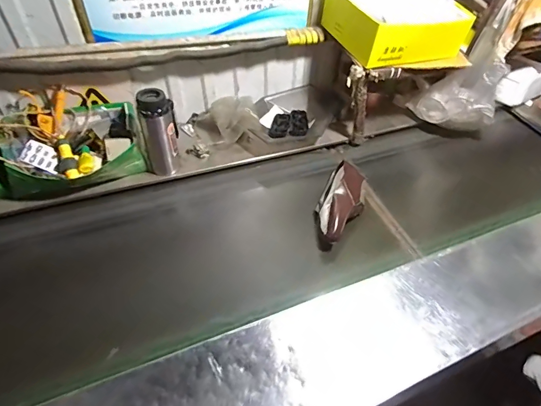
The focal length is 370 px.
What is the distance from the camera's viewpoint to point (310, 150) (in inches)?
46.44

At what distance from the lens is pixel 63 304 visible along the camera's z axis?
90.5 cm

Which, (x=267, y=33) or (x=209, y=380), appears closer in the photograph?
(x=209, y=380)

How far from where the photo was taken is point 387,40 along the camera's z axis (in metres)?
0.90

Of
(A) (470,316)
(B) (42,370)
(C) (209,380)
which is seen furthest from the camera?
(B) (42,370)

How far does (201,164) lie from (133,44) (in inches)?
14.37

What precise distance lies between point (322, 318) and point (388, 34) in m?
0.68

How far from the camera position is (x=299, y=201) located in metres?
1.08

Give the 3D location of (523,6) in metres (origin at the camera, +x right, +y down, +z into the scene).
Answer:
(0.651, -0.505, 0.895)

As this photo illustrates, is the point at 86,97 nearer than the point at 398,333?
No

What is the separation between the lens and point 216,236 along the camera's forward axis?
1033 millimetres

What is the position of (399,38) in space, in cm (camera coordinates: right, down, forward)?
(32.5, -41.4, 90.7)

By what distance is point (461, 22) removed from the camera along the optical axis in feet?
3.09

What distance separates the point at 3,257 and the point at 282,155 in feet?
2.43

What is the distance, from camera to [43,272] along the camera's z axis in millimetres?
927

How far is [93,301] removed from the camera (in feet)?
3.03

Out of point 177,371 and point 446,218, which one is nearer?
point 177,371

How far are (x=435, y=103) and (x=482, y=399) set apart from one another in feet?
3.44

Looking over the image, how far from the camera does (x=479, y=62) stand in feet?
3.38

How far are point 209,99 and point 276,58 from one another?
0.25 metres

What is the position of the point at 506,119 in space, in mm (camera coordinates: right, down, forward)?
(902, -321, 1345)

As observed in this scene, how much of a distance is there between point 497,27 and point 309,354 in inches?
38.09

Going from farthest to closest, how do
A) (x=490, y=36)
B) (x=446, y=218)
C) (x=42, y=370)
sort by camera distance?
1. (x=446, y=218)
2. (x=490, y=36)
3. (x=42, y=370)
